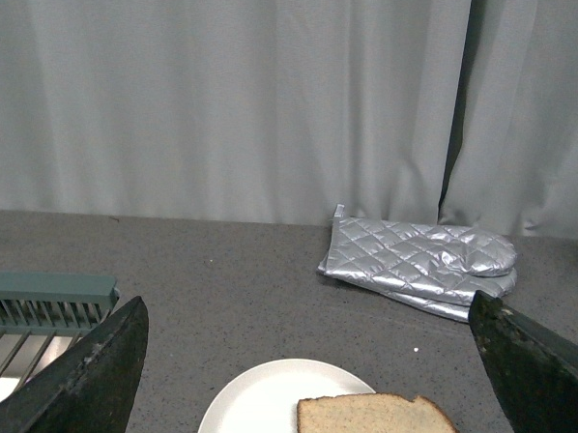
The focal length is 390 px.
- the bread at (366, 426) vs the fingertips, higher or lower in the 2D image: lower
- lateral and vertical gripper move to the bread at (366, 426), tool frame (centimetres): right: 7.7 / down: 24.8
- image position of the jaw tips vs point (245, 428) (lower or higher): higher
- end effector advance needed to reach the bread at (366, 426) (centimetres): 12.9
